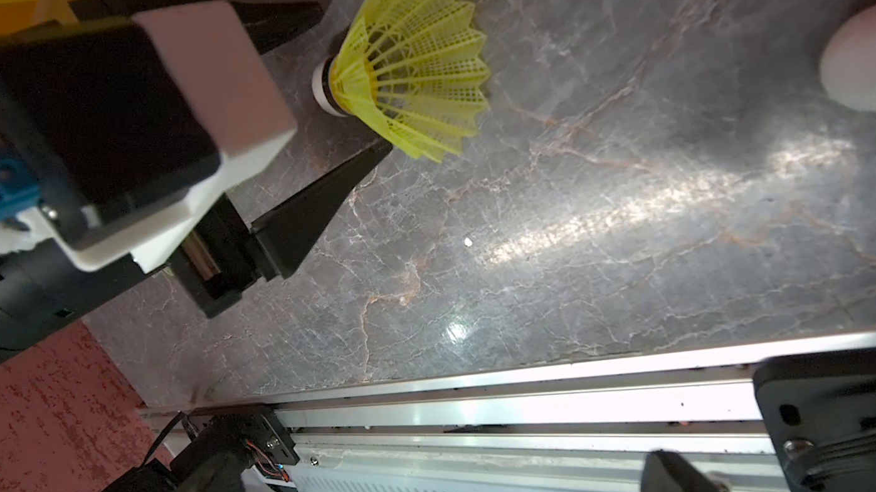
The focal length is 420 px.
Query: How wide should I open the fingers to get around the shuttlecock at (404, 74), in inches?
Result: Approx. 2.5 in
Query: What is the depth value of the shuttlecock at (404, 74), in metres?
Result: Approx. 0.190 m
